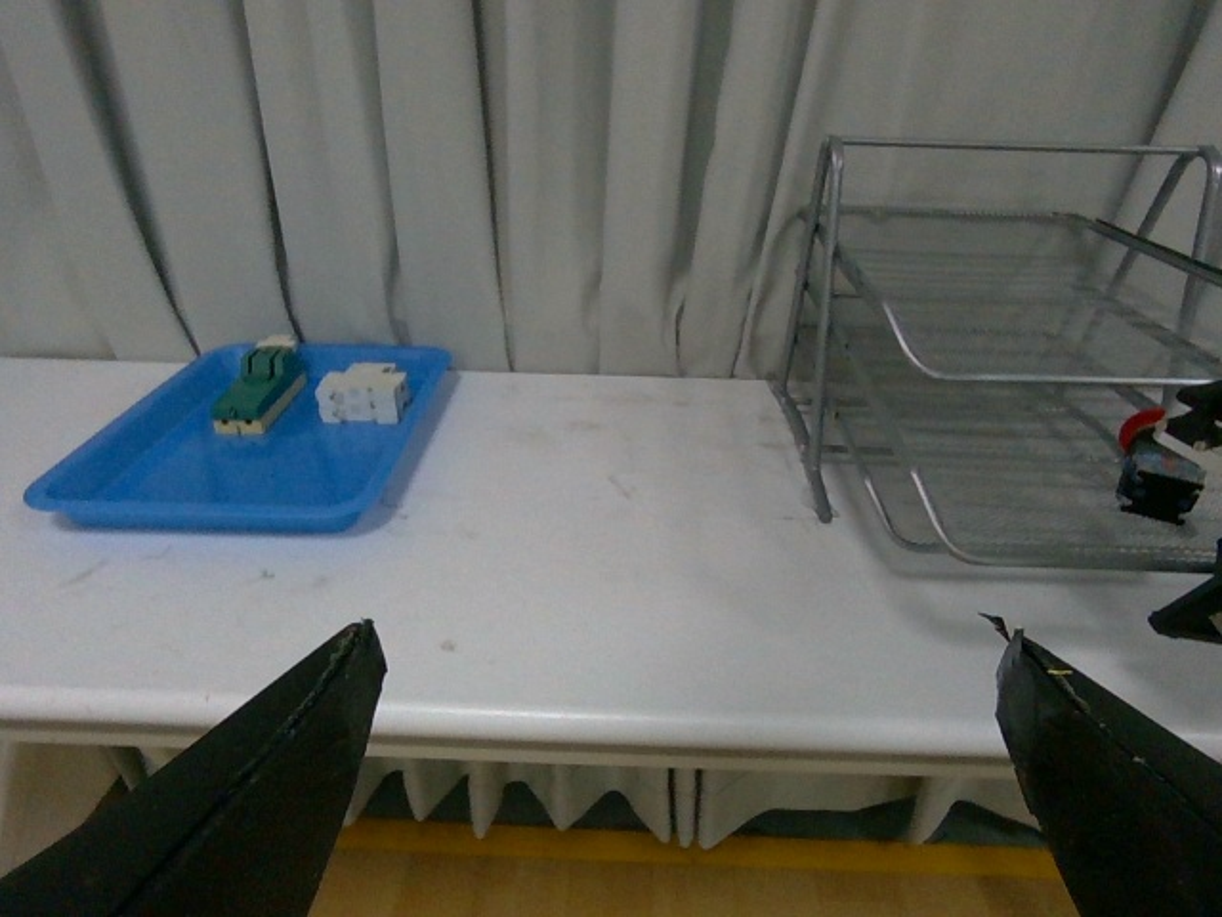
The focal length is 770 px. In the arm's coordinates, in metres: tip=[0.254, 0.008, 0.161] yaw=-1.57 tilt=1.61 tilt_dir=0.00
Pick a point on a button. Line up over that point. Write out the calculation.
Button: pixel (1150, 469)
Spot straight below the gripper: below the image
Error right in the image: about 0.291 m
Error up in the image: about 0.283 m
Image right, in the arm's axes = (cos(yaw), sin(yaw)) = (cos(-1.57), sin(-1.57)) = (0.001, -1.000)
Image up, in the arm's axes = (-sin(yaw), cos(yaw)) = (1.000, 0.001)
Move = error right * image right + error up * image up = 0.291 * (0.001, -1.000) + 0.283 * (1.000, 0.001) = (0.283, -0.291) m
Target = tip + move = (0.254, 0.008) + (0.283, -0.291) = (0.537, -0.283) m
Distance to move = sqrt(0.283^2 + (-0.291)^2) = 0.406 m
Lined up already (within 0.02 m)? 0.406 >= 0.02, so no
